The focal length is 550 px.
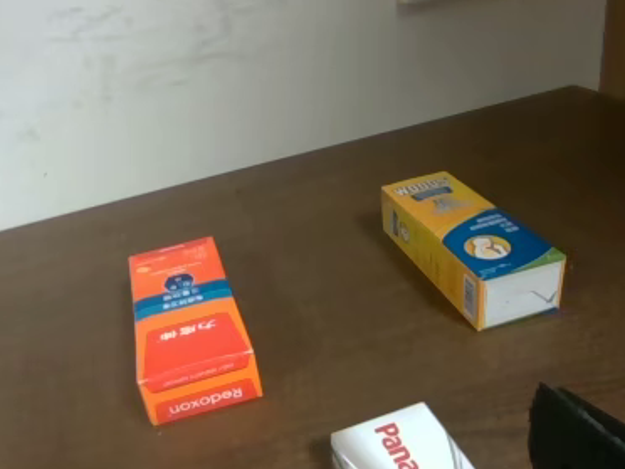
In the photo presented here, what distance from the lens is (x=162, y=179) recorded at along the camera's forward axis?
630 mm

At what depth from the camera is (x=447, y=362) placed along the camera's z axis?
1.131 feet

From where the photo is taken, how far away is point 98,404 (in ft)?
1.098

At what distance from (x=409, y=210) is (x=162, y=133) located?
31.7cm

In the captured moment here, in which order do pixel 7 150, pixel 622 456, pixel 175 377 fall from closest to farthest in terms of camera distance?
pixel 622 456
pixel 175 377
pixel 7 150

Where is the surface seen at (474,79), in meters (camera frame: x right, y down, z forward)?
(0.195, -0.190, 0.705)

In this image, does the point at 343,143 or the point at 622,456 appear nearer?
the point at 622,456

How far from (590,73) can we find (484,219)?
1.541 ft

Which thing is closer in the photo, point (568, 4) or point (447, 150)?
point (447, 150)

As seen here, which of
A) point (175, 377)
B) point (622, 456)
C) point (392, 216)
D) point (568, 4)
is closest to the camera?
point (622, 456)

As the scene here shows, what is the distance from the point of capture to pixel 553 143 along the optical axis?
59.5 cm

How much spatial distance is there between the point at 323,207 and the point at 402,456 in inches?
11.80

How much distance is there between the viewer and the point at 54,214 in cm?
60.4

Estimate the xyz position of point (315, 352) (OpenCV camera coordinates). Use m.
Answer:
(0.000, 0.076, 0.361)

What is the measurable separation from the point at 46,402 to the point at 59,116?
1.115ft

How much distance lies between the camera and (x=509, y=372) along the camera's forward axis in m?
0.335

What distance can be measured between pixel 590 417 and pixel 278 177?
1.769 ft

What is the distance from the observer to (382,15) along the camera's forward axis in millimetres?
628

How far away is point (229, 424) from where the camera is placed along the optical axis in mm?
315

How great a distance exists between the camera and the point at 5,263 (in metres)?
0.511

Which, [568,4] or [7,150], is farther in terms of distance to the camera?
[568,4]

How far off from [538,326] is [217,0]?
1.418 feet

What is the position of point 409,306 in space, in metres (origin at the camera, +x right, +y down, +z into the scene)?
(0.065, 0.050, 0.394)
